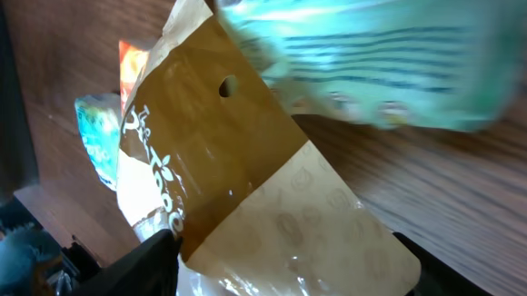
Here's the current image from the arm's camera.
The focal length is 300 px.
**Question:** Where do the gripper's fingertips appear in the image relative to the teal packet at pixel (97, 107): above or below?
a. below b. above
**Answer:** a

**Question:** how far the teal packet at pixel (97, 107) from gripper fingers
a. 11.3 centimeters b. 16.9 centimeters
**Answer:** b

